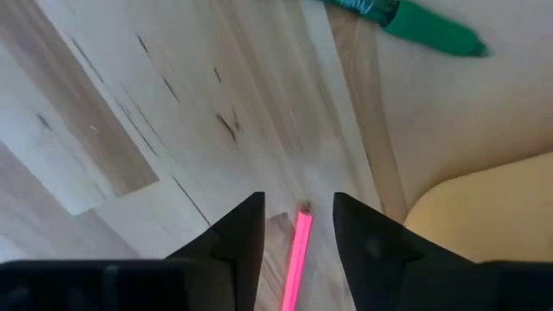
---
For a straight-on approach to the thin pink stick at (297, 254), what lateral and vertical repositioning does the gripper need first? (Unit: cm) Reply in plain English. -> Shift it 0.0 centimeters left and 4.2 centimeters down.
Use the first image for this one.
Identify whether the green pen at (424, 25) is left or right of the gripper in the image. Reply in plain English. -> right
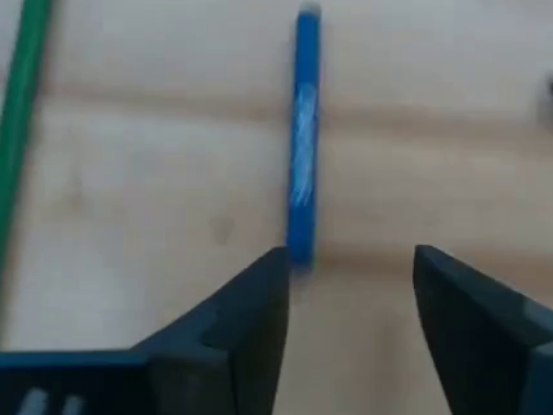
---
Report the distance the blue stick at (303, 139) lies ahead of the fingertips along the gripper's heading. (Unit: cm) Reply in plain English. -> 2.8 centimeters ahead.
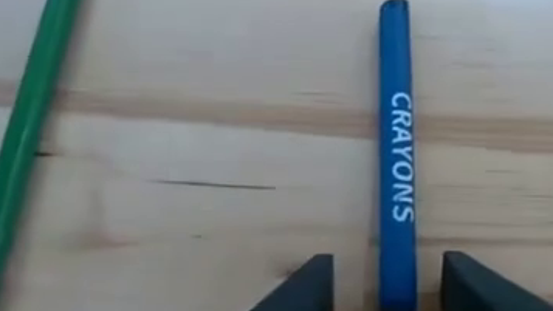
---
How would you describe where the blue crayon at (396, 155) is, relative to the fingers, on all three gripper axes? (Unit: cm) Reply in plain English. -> Shift 0.0 centimeters left, 2.4 centimeters up and 0.9 centimeters forward.
